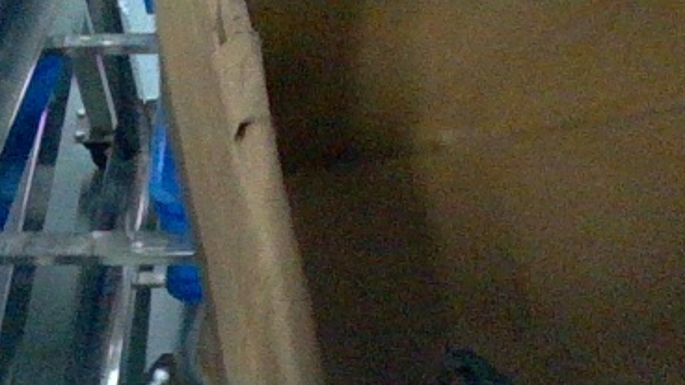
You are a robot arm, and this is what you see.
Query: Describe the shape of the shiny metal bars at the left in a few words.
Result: Long, narrow and straight
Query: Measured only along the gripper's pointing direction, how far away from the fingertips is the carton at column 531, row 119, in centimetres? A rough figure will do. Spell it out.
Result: Twenty-eight centimetres.
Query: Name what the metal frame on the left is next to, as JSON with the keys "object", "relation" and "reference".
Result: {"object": "metal frame", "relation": "next to", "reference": "brown cardboard"}
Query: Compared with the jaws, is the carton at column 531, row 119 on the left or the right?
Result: Right.
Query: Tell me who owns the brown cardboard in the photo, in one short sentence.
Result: I can't tell who owns the cardboard from the photo.
